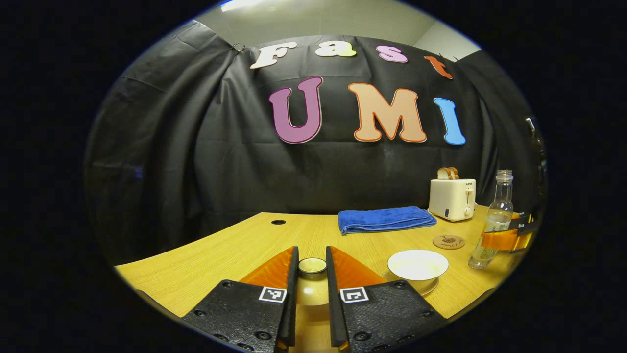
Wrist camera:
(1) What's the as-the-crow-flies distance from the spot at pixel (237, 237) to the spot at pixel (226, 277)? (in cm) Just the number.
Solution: 20.0
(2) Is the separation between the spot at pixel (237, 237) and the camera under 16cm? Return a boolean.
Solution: False
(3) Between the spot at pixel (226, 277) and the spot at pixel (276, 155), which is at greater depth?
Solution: spot at pixel (276, 155)
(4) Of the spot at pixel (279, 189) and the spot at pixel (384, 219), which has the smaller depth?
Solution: spot at pixel (384, 219)
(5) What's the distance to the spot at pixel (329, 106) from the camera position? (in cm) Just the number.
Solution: 62.6
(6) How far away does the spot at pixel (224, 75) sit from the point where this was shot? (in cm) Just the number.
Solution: 58.5
